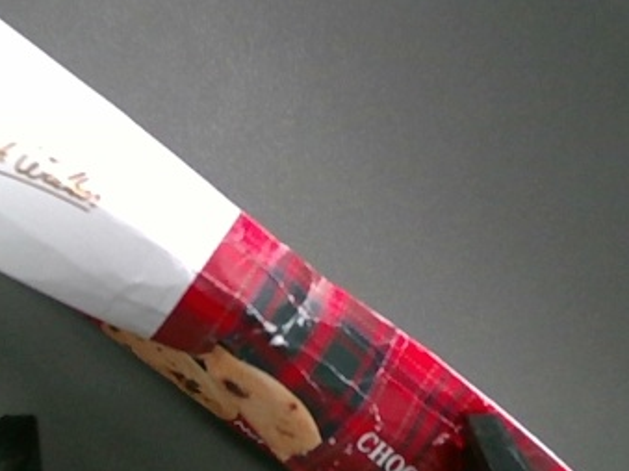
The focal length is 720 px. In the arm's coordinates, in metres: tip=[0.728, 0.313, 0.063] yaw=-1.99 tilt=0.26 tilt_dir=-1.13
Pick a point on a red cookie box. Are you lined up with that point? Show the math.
Red cookie box: at (32, 158)
Going straight down, the gripper lands at: (243, 416)
Gap right in the picture ≈ -0.039 m
Gap up in the picture ≈ 0.055 m
Picture right, in the arm's axes = (cos(yaw), sin(yaw)) = (cos(-1.99), sin(-1.99)) = (-0.407, -0.913)
Picture up, in the arm's axes = (-sin(yaw), cos(yaw)) = (0.913, -0.407)
Move = gap right × picture right + gap up × picture up = -0.039 × (-0.407, -0.913) + 0.055 × (0.913, -0.407) = (0.066, 0.013) m
Target = tip + move = (0.728, 0.313) + (0.066, 0.013) = (0.794, 0.326) m
Distance to move = √(0.066² + 0.013²) = 0.067 m
Lined up (within 0.02 m)? 0.067 ≥ 0.02, so no
